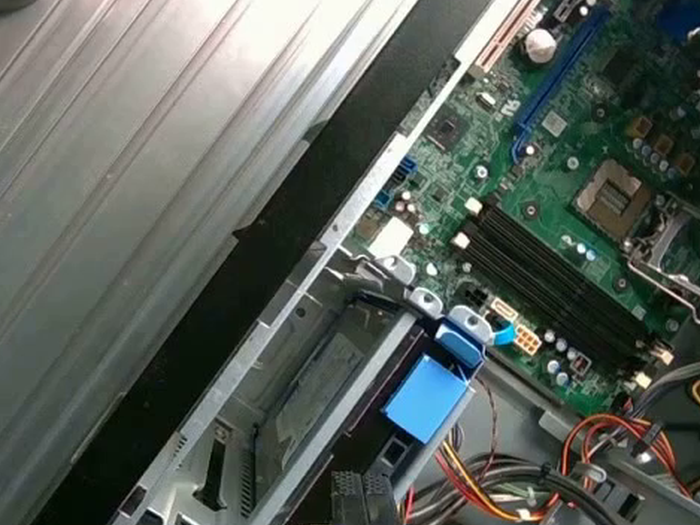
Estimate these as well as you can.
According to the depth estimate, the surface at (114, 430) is 17.6 centimetres from the camera.
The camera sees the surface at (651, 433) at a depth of 33.7 centimetres.
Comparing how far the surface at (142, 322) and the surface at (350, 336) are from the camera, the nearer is the surface at (350, 336).
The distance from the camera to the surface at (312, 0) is 35.9 centimetres.
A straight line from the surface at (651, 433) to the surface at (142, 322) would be 30.0 centimetres long.
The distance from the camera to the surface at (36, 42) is 33.2 centimetres.
